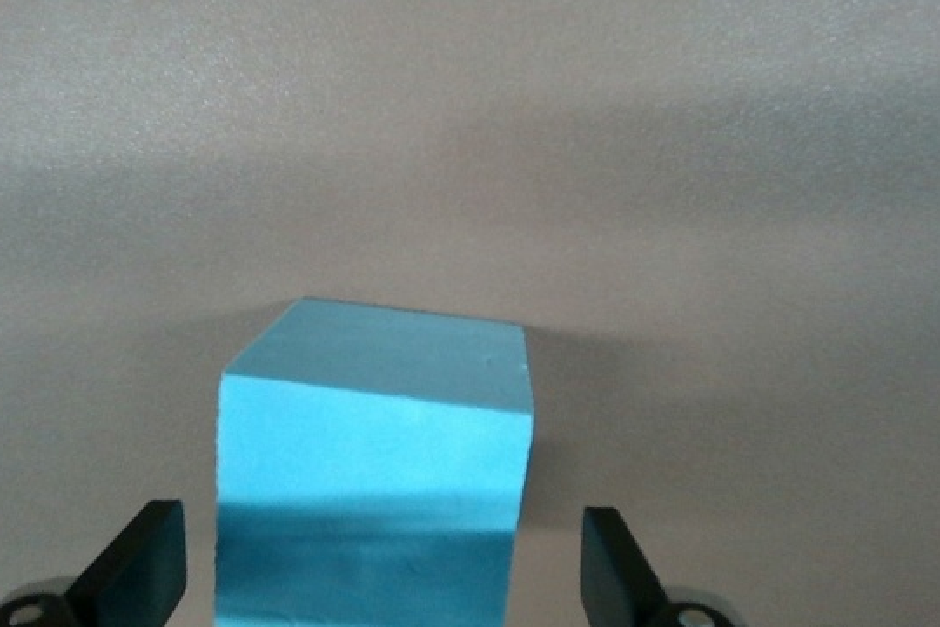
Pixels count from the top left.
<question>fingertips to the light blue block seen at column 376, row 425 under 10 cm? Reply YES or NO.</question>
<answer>YES</answer>
